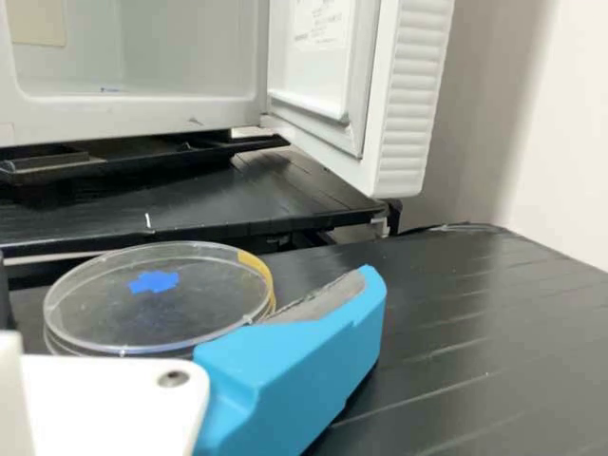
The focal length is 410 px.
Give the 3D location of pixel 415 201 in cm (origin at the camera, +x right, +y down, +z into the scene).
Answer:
(11.1, -2.7, 42.6)

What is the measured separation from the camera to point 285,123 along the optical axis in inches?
18.31

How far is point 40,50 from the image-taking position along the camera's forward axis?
589 millimetres

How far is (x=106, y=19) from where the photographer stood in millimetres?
642

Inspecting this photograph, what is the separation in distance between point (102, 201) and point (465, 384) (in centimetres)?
29.8

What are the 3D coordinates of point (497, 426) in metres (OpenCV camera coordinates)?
(0.060, 0.063, 0.133)

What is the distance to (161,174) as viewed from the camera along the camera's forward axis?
42.3 centimetres

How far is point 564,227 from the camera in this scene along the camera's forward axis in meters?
0.277

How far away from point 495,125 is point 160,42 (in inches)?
19.88

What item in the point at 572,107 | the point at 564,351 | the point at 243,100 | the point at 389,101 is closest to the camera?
the point at 564,351

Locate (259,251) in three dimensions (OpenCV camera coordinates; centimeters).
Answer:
(-3.8, 1.8, 32.3)

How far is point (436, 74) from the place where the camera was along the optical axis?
0.790ft

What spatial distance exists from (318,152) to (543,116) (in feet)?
0.543

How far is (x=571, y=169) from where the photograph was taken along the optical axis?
0.270 m

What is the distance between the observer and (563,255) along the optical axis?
267mm

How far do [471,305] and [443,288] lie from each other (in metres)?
0.018

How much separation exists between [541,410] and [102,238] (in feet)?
0.840

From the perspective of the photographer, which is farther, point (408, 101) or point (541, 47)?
point (541, 47)

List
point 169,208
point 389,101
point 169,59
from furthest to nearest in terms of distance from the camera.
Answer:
point 169,59
point 169,208
point 389,101

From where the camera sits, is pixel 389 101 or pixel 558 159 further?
pixel 558 159

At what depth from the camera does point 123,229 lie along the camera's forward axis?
28.4 centimetres

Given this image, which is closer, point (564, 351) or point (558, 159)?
point (564, 351)

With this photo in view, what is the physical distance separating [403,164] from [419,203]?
17.8 centimetres
